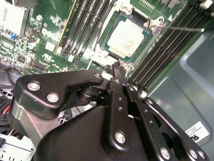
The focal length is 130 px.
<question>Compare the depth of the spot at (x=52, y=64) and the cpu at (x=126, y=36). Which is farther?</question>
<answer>spot at (x=52, y=64)</answer>
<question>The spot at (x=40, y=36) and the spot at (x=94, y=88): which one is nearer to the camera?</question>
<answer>spot at (x=94, y=88)</answer>
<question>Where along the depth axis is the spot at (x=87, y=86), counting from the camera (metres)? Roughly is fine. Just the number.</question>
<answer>0.11</answer>
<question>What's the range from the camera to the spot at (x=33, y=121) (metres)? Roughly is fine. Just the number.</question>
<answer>0.06</answer>
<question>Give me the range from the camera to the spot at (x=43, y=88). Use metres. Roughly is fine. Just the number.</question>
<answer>0.07</answer>
